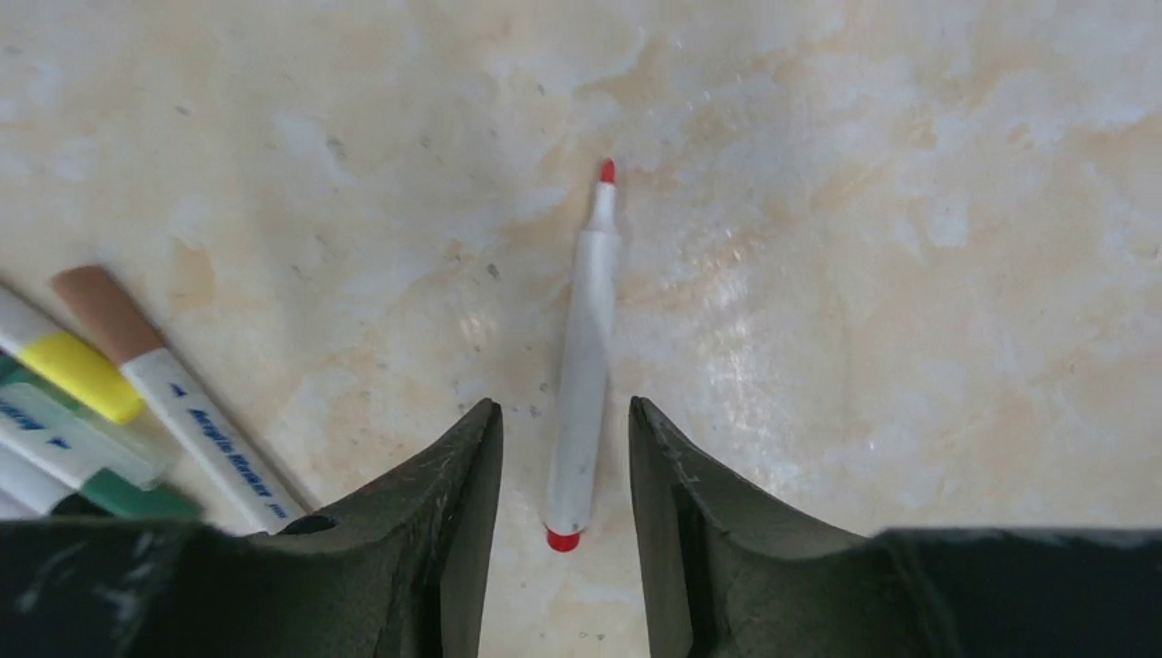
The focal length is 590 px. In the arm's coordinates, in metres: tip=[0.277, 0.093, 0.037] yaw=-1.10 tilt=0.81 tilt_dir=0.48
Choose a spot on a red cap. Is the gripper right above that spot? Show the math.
Red cap: at (562, 542)
Spot straight below the gripper: (568, 397)
Gap right in the picture ≈ -0.002 m
Gap up in the picture ≈ -0.045 m
Picture right, in the arm's axes = (cos(yaw), sin(yaw)) = (cos(-1.10), sin(-1.10)) = (0.454, -0.891)
Picture up, in the arm's axes = (-sin(yaw), cos(yaw)) = (0.891, 0.454)
Move = gap right · picture right + gap up · picture up = -0.002 · (0.454, -0.891) + (-0.045) · (0.891, 0.454) = (-0.041, -0.019) m
Target = tip + move = (0.277, 0.093) + (-0.041, -0.019) = (0.236, 0.074) m
Length of the move = √((-0.041)² + (-0.019)²) = 0.045 m
Lined up (within 0.02 m)? 0.045 ≥ 0.02, so no
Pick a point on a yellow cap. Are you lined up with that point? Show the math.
Yellow cap: at (58, 357)
Spot straight below the gripper: (568, 397)
Gap right in the picture ≈ -0.144 m
Gap up in the picture ≈ 0.012 m
Picture right, in the arm's axes = (cos(yaw), sin(yaw)) = (cos(-1.10), sin(-1.10)) = (0.454, -0.891)
Picture up, in the arm's axes = (-sin(yaw), cos(yaw)) = (0.891, 0.454)
Move = gap right · picture right + gap up · picture up = -0.144 · (0.454, -0.891) + 0.012 · (0.891, 0.454) = (-0.055, 0.134) m
Target = tip + move = (0.277, 0.093) + (-0.055, 0.134) = (0.222, 0.227) m
Length of the move = √((-0.055)² + 0.134²) = 0.145 m
Lined up (within 0.02 m)? 0.145 ≥ 0.02, so no
